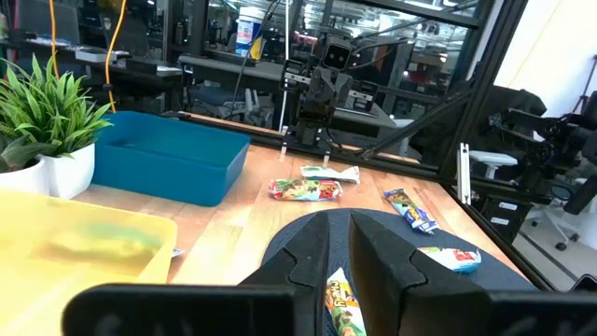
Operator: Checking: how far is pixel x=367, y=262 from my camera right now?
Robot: about 7.9 cm
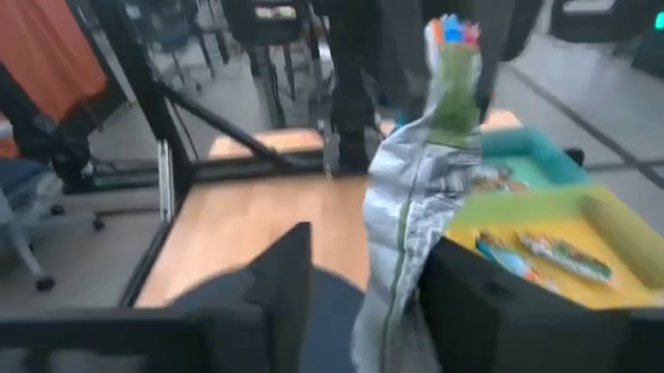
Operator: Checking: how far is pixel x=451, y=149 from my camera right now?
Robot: about 8.4 cm
